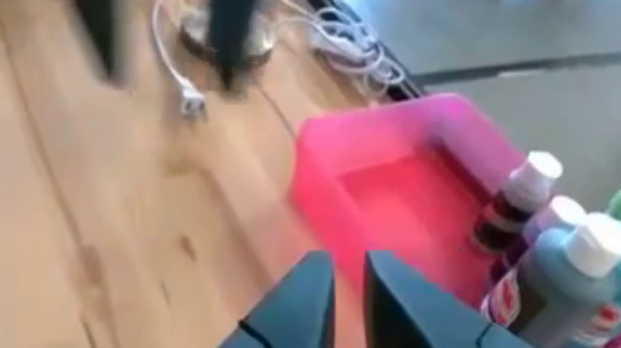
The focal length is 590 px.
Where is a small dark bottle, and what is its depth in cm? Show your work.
Pixel: (527, 191)
Edge pixels: (482, 249), (552, 157)
Size in the image = sqrt((552 - 482)^2 + (249 - 157)^2) = 116 px
Real size: about 9.7 cm
Distance = focal length * real size / size in the image = 590 * 9.7 / 116 = 49.3 cm
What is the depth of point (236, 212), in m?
0.46
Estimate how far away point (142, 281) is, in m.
0.40
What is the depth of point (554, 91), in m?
2.51
